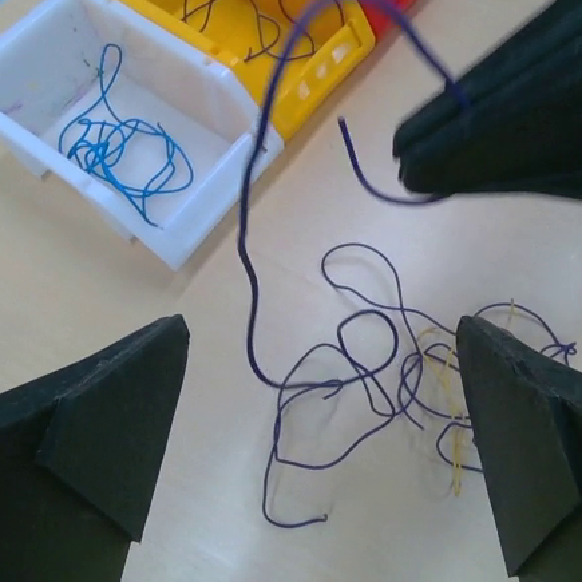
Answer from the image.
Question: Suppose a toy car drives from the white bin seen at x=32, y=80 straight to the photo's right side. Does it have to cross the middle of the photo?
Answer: yes

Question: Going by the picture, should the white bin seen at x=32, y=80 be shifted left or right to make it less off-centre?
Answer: right

